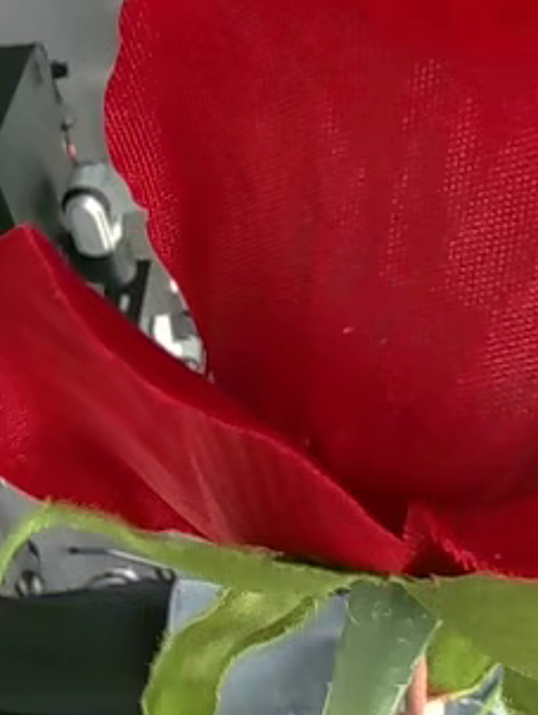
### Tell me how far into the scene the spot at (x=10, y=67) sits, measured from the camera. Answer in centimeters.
267.0 cm

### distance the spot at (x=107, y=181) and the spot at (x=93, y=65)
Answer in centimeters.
127.8 cm

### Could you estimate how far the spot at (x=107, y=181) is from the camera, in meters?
2.830 m

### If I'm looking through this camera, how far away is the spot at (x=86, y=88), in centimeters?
381.6 cm

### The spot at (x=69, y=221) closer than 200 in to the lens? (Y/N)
Y

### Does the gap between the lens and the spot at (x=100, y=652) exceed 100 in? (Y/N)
N

